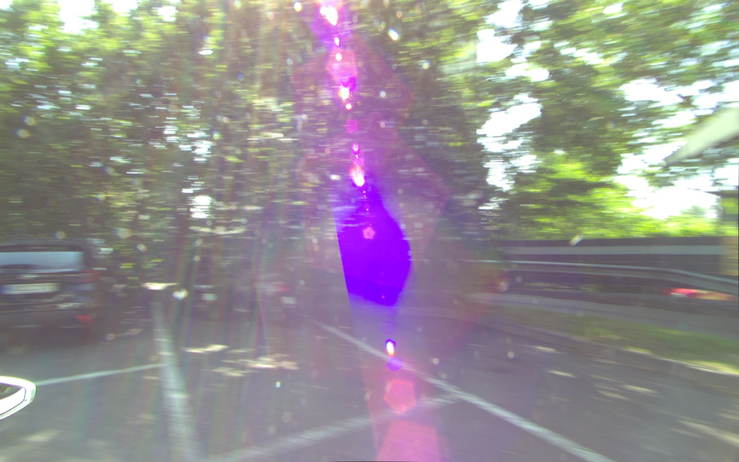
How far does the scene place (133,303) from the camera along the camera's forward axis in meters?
8.63

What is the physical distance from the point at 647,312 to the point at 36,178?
15.1 m

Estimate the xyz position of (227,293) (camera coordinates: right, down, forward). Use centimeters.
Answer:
(-334, 126, 884)

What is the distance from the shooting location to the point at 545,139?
6082 millimetres

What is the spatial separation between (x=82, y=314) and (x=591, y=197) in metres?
7.96

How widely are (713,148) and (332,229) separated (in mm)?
6569

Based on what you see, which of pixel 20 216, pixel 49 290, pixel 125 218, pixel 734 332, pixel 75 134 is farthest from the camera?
pixel 20 216

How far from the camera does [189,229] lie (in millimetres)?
8973

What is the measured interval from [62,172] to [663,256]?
1445 cm

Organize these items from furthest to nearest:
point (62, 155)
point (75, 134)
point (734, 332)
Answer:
1. point (62, 155)
2. point (75, 134)
3. point (734, 332)

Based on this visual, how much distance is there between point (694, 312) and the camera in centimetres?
817

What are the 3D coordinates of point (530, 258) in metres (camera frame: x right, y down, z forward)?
(4.72, 0.59, 11.10)

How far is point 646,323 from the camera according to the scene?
277 inches

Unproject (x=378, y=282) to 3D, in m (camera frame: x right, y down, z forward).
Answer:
(0.18, 0.91, 8.08)

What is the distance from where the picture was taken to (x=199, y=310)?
7771 mm

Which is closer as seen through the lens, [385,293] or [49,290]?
[49,290]

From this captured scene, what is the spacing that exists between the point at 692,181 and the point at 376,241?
877 centimetres

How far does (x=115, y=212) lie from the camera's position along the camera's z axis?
9113 mm

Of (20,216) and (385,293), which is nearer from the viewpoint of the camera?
(385,293)

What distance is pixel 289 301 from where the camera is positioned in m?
6.31

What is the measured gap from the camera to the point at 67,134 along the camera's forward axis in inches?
295

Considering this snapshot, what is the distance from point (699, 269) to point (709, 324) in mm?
2325
